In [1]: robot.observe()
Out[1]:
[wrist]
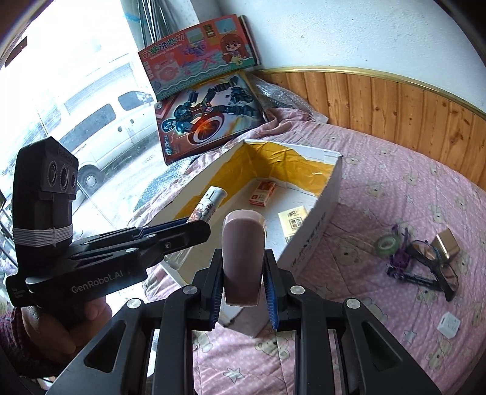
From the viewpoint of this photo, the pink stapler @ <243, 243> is 91 mm away.
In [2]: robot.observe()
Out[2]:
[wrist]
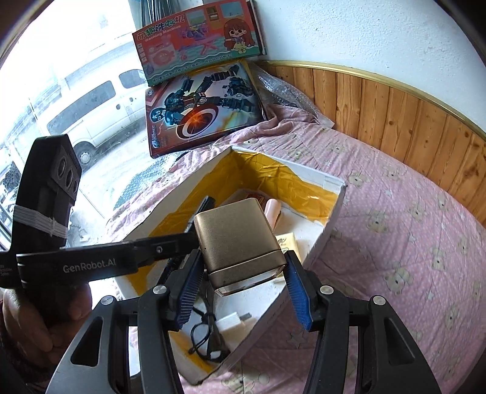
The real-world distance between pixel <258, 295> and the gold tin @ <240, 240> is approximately 188 mm.
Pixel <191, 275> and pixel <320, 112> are 682 mm apart.
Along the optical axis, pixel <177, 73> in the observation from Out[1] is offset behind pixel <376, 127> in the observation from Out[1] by 144 mm.
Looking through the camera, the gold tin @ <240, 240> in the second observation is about 113 mm away.
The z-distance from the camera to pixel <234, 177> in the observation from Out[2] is 374 mm.
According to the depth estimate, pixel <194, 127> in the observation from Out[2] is 605 mm from the camera.
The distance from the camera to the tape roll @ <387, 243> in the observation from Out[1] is 247 mm.
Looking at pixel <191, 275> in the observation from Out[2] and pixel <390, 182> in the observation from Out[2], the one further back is pixel <390, 182> in the observation from Out[2].
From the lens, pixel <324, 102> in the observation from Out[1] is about 574 mm away.
